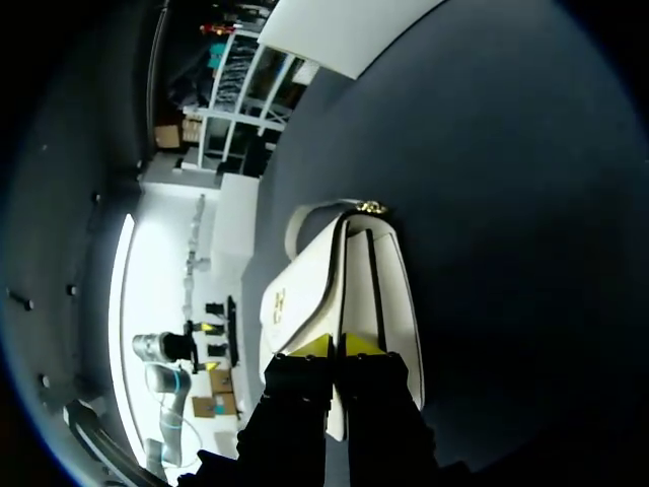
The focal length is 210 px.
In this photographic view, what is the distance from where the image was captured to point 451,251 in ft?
0.369

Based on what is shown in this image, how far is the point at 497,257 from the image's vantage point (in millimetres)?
87

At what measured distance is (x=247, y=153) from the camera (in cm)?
185.9

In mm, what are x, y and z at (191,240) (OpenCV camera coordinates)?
(-1590, -119, 1985)

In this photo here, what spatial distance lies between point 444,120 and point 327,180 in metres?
0.171

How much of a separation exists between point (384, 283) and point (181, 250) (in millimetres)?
3419

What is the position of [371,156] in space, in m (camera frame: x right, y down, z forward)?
(0.034, -0.090, 0.188)

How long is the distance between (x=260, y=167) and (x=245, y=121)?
978 mm

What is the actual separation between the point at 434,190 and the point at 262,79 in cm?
281.9

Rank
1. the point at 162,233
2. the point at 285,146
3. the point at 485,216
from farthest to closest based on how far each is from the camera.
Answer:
the point at 162,233 > the point at 285,146 > the point at 485,216

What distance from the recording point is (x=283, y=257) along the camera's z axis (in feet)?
1.236

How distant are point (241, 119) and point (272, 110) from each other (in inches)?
20.21

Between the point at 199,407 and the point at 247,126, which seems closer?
the point at 199,407

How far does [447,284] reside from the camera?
0.368 feet

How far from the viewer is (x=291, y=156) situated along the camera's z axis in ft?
1.410

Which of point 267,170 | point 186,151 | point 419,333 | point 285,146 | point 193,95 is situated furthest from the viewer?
point 186,151

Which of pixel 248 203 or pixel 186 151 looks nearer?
pixel 248 203

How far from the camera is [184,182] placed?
9.203ft

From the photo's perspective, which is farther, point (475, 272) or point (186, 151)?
point (186, 151)

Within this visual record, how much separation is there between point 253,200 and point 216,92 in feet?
7.481

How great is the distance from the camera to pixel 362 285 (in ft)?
0.419

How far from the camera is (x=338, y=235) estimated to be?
0.132m

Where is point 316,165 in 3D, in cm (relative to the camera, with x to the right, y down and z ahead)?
(-2.7, -12.6, 29.8)
